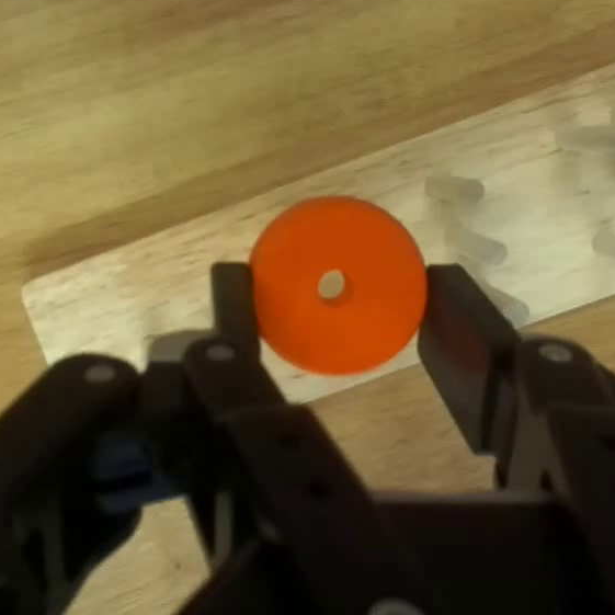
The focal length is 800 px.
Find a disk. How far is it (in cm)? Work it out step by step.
Location: (337, 334)
Edges: (328, 196), (351, 375)
Apparent size = sqrt((351 - 328)**2 + (375 - 196)**2) = 180 px
True size ~ 3.6 cm
Depth = focal length * true size / apparent size = 800 * 3.6 / 180 = 16.0 cm
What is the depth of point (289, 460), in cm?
9.3
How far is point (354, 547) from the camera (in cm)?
7.7
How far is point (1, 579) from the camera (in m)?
0.083
